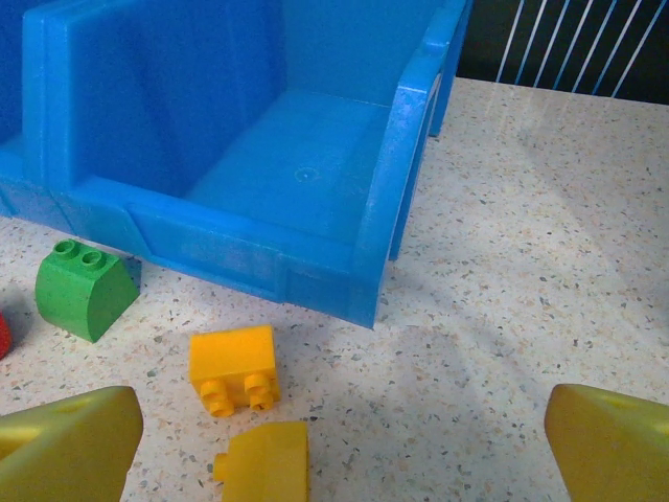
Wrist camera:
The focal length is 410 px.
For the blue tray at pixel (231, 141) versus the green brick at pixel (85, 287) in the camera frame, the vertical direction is up.
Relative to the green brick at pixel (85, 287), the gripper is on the right.
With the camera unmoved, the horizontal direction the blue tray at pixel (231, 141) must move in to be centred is right.
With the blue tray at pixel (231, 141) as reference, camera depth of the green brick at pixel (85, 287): closer.
